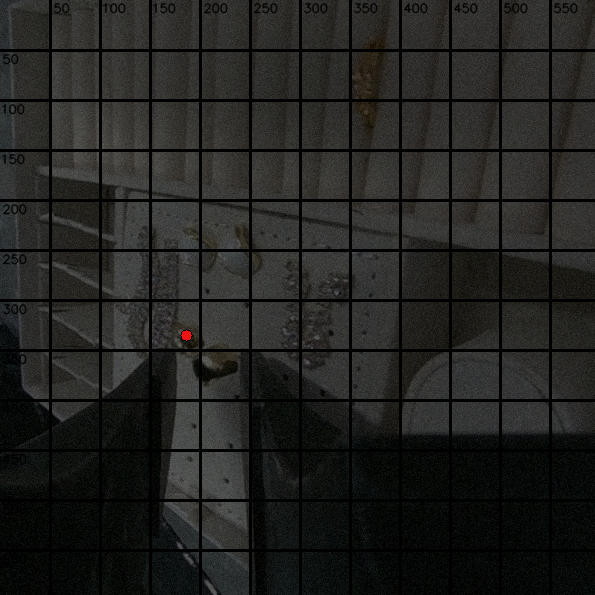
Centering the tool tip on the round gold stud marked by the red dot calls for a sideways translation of 0.8cm to the left.
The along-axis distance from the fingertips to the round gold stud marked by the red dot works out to 1.8cm.
